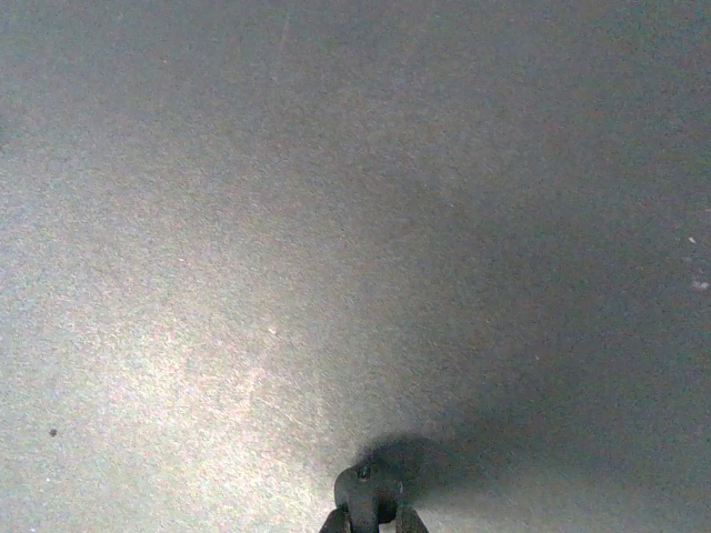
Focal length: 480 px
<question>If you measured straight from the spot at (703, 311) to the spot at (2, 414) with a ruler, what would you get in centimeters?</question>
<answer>18.2 centimeters</answer>
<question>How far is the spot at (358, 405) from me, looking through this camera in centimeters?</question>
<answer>11.8 centimeters</answer>
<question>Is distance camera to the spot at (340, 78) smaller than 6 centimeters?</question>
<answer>no</answer>
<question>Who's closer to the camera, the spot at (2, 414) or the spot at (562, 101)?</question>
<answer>the spot at (562, 101)</answer>
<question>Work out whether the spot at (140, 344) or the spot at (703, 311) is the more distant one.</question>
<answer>the spot at (140, 344)</answer>
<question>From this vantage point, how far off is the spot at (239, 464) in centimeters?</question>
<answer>12.4 centimeters</answer>
